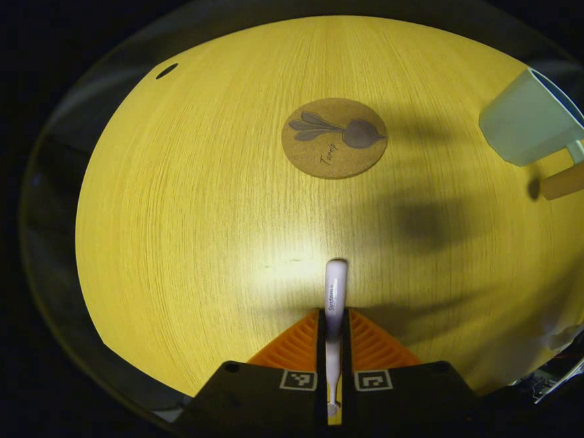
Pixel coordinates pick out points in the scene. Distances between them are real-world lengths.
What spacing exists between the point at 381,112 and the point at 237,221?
6.27 inches

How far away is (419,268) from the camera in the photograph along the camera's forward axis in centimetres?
12.7

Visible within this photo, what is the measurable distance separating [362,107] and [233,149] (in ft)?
0.39

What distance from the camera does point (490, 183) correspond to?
0.403ft

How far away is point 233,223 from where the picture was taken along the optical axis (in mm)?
160

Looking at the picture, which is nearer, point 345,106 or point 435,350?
point 435,350

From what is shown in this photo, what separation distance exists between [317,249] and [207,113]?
0.19m

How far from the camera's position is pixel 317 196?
0.494 ft

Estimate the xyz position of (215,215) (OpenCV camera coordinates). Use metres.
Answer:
(-0.063, -0.004, 0.164)

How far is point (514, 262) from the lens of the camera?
0.344ft

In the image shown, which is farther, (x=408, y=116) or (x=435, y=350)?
(x=408, y=116)

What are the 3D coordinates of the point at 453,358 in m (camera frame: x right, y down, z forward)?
(0.132, 0.140, 0.103)

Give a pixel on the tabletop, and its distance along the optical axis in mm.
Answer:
[191,205], 171 mm

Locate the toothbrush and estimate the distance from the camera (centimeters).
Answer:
(335, 297), 12.7 centimeters

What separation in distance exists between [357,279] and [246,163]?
0.435 ft

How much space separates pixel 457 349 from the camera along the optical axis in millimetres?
105

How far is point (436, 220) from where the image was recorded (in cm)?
13.0

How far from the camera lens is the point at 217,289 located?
0.15 metres

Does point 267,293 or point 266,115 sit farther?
point 266,115
